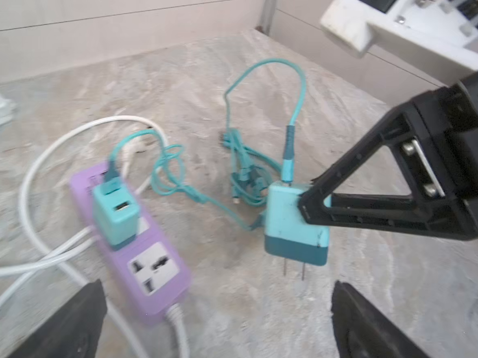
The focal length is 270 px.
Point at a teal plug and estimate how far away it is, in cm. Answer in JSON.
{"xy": [299, 241], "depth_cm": 18.2}
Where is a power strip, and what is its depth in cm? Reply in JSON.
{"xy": [152, 272], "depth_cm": 24.1}
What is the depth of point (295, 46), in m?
0.769
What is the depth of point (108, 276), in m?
0.268
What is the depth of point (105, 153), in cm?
38.1
